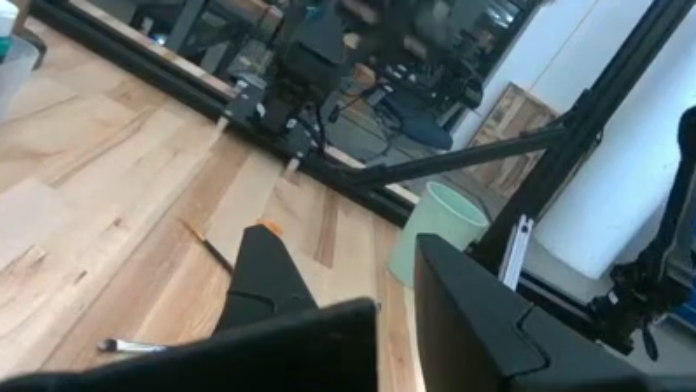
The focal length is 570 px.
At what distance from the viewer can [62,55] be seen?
65.8cm

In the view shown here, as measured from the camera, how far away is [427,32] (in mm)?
497

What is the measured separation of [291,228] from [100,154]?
201 mm

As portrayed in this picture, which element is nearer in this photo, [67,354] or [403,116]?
[67,354]

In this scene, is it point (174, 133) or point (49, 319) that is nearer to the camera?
point (49, 319)

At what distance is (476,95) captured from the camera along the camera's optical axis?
6.143 ft

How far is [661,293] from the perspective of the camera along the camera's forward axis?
2.693 feet

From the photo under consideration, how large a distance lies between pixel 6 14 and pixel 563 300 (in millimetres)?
800

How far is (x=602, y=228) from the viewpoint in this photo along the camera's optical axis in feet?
13.474

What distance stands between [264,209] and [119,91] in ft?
0.744

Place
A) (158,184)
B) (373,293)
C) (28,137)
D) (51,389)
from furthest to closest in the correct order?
(373,293) > (158,184) > (28,137) > (51,389)

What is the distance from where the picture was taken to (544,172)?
779 mm

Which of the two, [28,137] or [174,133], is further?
[174,133]

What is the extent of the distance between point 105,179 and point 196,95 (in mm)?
276

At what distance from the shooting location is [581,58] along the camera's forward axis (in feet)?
12.703

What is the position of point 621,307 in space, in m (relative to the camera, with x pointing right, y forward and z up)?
(0.422, 0.863, -0.171)

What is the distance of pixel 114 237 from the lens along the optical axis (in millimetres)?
439

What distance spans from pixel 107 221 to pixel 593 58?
159.23 inches

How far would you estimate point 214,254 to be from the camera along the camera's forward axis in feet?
1.617

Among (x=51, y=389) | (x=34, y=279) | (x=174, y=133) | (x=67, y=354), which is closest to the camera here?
(x=51, y=389)

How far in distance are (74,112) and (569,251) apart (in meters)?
4.175

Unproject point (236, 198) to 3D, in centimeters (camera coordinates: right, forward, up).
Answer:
(-11.5, 60.2, -0.2)

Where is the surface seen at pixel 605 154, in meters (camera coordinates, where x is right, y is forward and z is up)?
(1.876, 4.013, 0.299)
